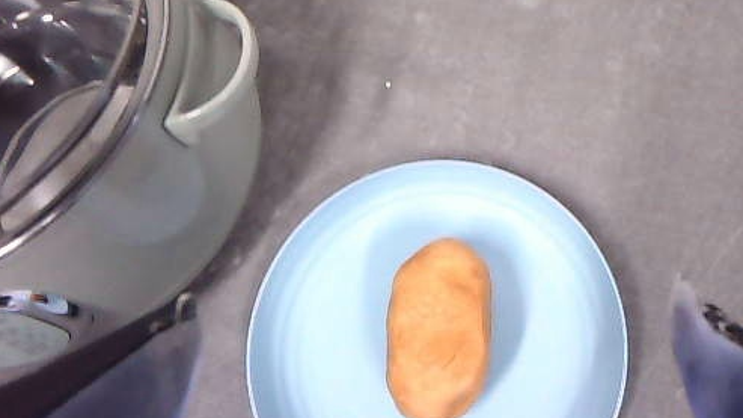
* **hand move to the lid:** left 0.243 metres, up 0.014 metres, forward 0.314 metres
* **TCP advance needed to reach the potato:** 0.165 metres
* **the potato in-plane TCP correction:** left 0.001 metres, down 0.107 metres
